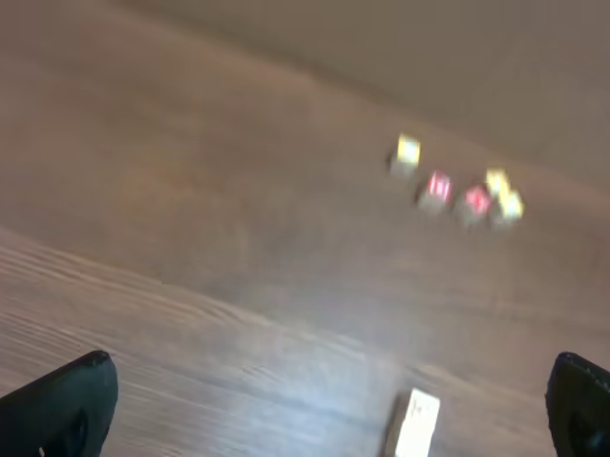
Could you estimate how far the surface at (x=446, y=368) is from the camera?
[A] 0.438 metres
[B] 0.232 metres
[A]
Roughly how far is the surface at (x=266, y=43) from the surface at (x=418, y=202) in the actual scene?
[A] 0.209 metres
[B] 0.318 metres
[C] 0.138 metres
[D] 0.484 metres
[B]
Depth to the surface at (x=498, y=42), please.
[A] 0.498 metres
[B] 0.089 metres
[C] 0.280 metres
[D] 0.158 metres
[A]
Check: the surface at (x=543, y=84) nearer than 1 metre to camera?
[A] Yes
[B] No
[A]
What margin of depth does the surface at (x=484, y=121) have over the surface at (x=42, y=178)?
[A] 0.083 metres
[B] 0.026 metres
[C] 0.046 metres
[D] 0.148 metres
[D]
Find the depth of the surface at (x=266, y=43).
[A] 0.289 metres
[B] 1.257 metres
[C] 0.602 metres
[C]
